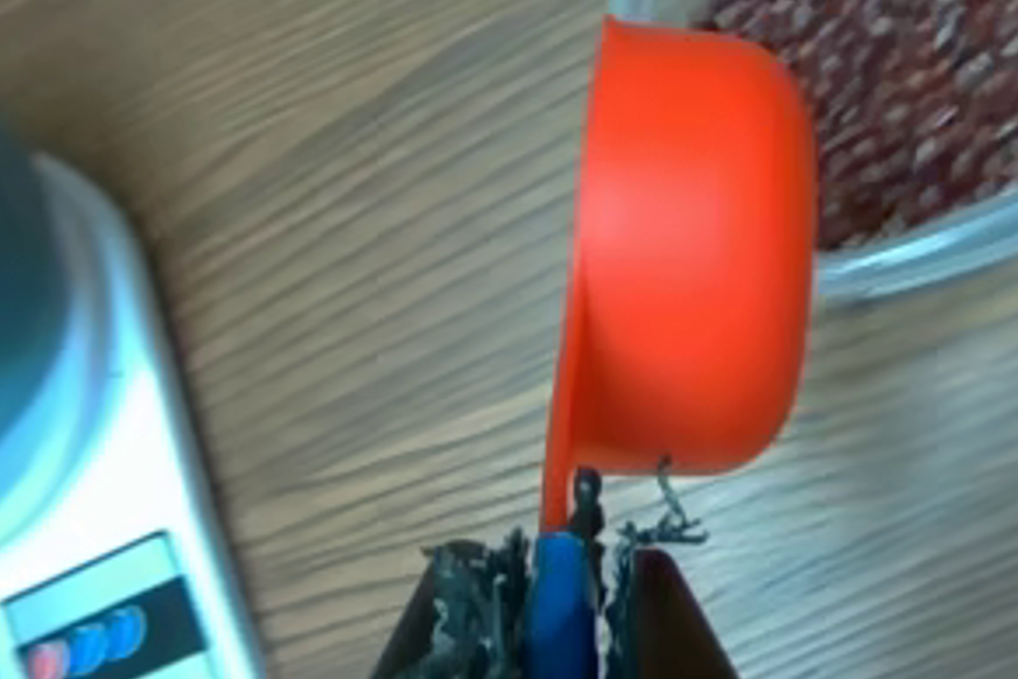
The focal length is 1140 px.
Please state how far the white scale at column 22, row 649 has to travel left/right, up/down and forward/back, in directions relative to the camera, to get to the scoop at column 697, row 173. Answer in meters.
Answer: 0.191m to the right; 0.146m up; 0.225m back
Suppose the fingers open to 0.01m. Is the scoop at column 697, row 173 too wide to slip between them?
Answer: yes
